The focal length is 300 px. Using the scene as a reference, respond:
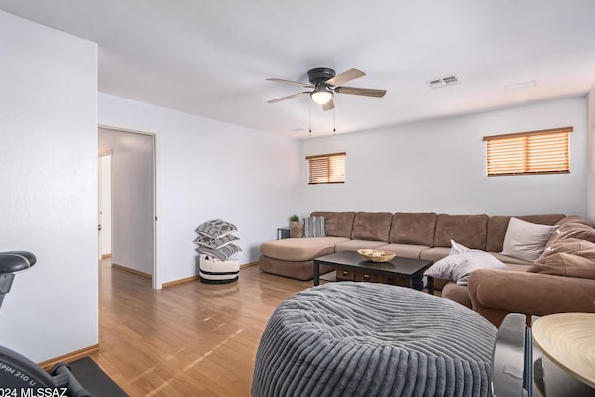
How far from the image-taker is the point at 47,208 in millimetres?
2157

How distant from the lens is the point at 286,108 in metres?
4.19

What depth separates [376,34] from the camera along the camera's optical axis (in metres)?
2.27

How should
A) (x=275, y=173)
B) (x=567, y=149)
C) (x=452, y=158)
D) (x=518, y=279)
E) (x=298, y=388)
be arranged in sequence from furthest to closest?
(x=275, y=173)
(x=452, y=158)
(x=567, y=149)
(x=518, y=279)
(x=298, y=388)

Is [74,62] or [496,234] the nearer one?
[74,62]

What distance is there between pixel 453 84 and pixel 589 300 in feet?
7.79

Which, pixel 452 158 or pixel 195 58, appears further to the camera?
pixel 452 158

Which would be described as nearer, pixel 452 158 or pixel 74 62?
pixel 74 62

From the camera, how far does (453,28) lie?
2.20 metres

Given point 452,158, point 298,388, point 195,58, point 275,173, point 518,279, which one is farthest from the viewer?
point 275,173

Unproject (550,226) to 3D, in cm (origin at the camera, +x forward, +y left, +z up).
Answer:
(352, -295, -33)

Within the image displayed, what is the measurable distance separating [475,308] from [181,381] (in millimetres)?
2071

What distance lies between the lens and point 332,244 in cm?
494

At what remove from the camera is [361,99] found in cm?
376

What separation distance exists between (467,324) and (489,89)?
10.5ft

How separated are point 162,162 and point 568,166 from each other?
528 cm

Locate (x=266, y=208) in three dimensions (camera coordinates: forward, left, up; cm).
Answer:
(570, 58, -19)

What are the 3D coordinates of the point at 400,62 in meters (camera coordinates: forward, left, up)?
(2.73, -0.93, 1.23)

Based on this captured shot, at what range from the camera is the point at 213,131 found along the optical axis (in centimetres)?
477

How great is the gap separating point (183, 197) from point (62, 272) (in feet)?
7.19

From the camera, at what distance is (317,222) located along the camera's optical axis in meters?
5.70

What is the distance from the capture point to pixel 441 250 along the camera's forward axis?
412cm

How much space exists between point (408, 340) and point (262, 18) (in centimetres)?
211
